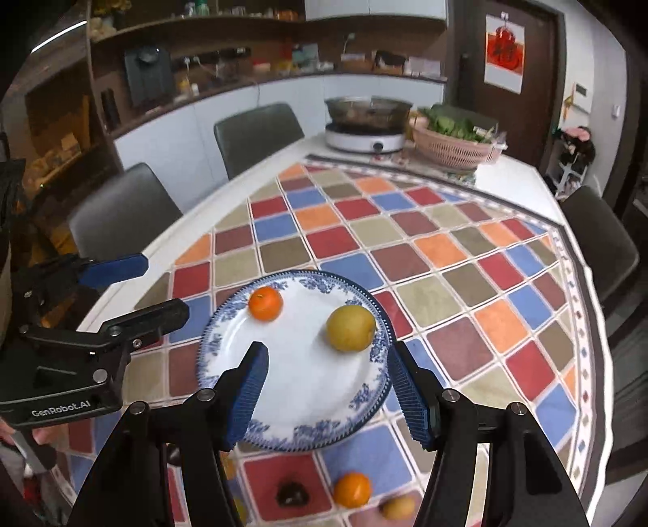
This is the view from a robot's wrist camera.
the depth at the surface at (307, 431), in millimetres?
193 millimetres, roughly.

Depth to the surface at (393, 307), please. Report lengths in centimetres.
Close to 29.2 centimetres.

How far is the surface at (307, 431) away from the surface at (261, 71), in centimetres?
Estimated: 181.2 centimetres.

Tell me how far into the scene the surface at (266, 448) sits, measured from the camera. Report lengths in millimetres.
I'd estimate 179 millimetres.

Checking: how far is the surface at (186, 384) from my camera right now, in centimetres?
The camera is 23.2 centimetres from the surface at (186, 384).

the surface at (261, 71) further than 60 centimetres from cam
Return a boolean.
True

